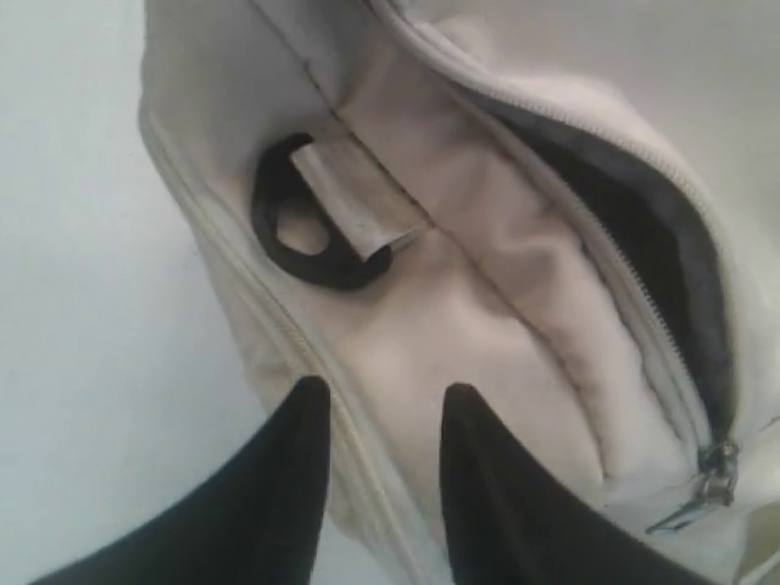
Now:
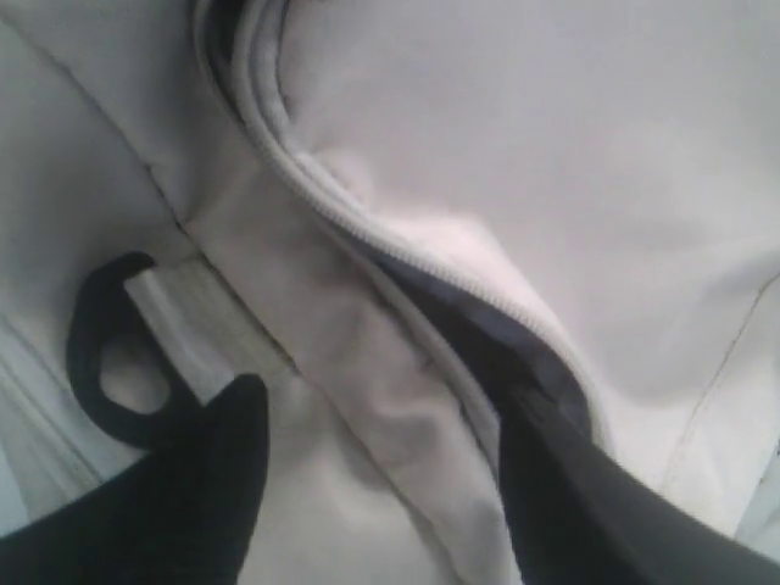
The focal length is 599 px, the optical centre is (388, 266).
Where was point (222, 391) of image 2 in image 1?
on the gripper
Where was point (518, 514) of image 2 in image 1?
on the gripper
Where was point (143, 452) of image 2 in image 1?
[311, 284]
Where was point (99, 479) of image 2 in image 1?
[281, 305]
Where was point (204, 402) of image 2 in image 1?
[352, 245]
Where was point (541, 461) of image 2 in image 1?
on the gripper
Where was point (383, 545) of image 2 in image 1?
[506, 359]
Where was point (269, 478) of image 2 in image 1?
[409, 306]
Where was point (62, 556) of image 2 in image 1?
on the gripper
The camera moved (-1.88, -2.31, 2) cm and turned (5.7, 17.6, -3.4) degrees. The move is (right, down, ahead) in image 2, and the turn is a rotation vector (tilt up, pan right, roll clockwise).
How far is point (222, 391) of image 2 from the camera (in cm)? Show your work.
Same point in image 1: it moves with the camera, so can't triangulate
Depth ~ 10.6 cm
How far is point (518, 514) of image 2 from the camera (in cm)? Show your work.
Same point in image 1: it moves with the camera, so can't triangulate
Depth ~ 10.6 cm
